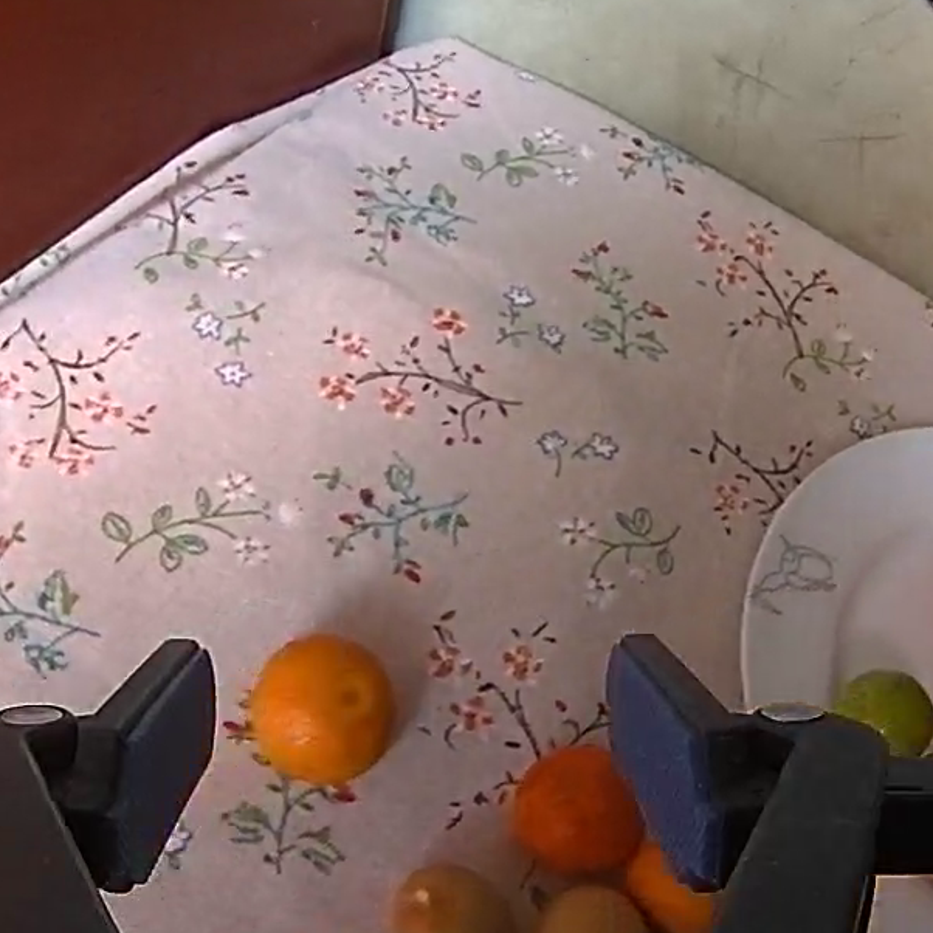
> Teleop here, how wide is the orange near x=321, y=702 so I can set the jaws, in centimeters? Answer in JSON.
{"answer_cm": 3.3}
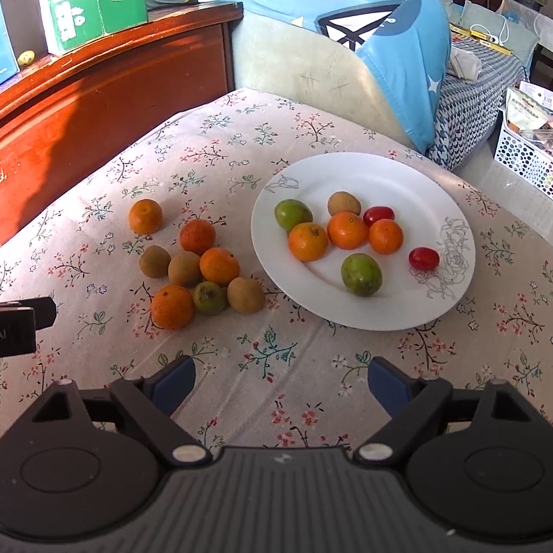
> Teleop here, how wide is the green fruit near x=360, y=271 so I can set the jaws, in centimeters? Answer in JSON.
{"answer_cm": 3.0}
